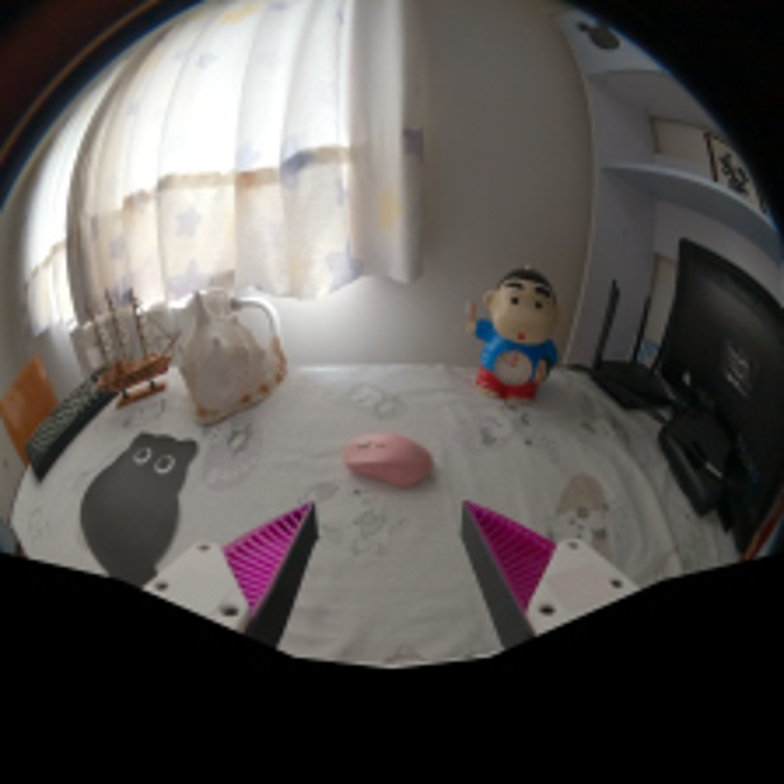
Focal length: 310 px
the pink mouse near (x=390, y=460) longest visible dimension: 0.107 m
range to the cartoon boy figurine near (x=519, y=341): 0.440 m
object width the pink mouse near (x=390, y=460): 0.061 m
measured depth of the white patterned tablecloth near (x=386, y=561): 0.277 m
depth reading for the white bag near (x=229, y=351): 0.420 m
